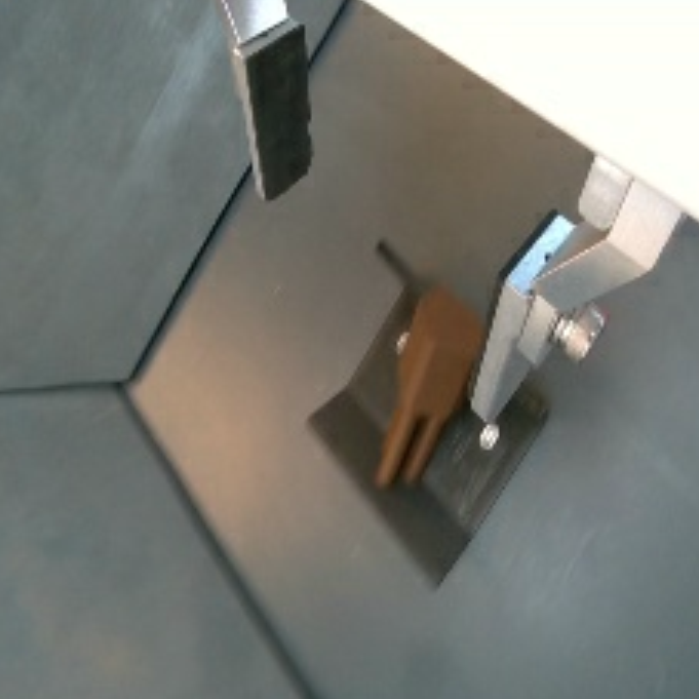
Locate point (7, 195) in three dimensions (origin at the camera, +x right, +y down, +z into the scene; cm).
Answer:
(-27.5, -9.3, 38.8)

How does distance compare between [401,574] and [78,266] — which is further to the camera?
[78,266]

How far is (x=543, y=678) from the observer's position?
29.4 centimetres

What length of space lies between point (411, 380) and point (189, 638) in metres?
0.225

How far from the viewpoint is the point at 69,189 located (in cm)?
39.6

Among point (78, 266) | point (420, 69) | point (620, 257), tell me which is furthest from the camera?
point (78, 266)

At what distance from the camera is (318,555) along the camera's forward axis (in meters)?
0.359

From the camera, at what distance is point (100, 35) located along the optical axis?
374 millimetres

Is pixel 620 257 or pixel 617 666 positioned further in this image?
pixel 617 666

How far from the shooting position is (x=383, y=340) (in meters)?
0.353

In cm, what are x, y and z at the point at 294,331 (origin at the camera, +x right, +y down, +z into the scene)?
(-4.5, -1.1, 39.0)

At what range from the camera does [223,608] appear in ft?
1.187

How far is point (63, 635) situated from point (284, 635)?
0.156 metres

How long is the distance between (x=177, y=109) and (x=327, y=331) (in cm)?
18.6

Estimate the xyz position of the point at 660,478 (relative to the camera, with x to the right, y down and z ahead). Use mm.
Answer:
(187, 58, 283)

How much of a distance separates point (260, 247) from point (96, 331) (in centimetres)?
15.8

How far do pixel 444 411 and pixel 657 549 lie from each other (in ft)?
0.468

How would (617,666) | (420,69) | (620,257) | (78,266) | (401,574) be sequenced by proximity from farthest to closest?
1. (78,266)
2. (420,69)
3. (401,574)
4. (617,666)
5. (620,257)

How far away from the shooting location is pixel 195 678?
0.335 metres

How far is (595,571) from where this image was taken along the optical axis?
290mm

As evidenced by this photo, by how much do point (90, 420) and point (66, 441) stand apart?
0.077ft

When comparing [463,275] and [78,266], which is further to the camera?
[78,266]

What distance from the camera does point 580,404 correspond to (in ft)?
1.000
